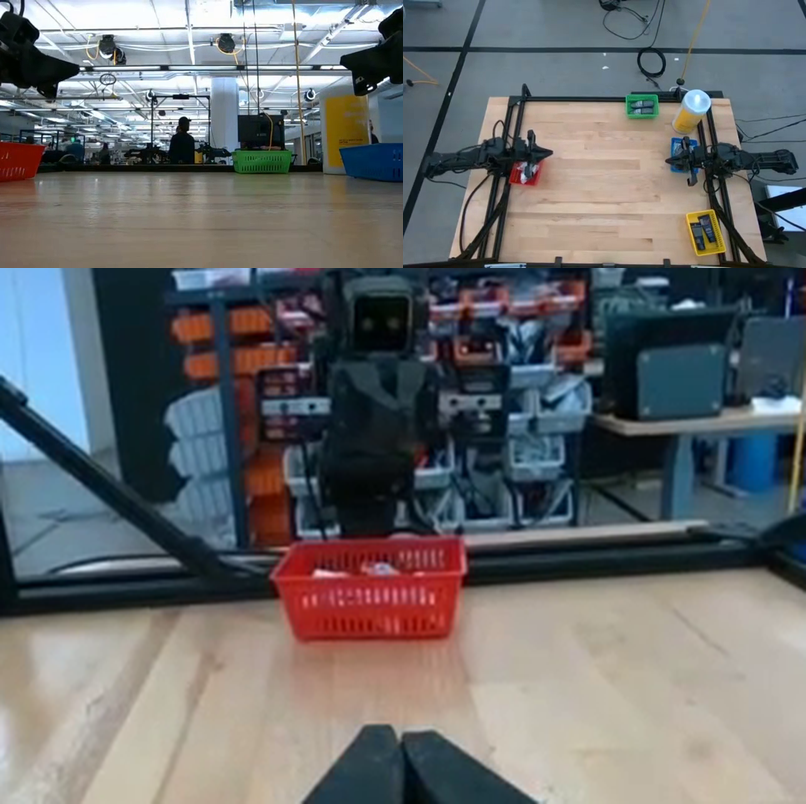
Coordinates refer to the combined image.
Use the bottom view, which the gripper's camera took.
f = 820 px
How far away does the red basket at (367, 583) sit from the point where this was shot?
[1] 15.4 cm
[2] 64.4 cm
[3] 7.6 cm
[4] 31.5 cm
2
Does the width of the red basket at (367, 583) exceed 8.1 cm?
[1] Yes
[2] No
1
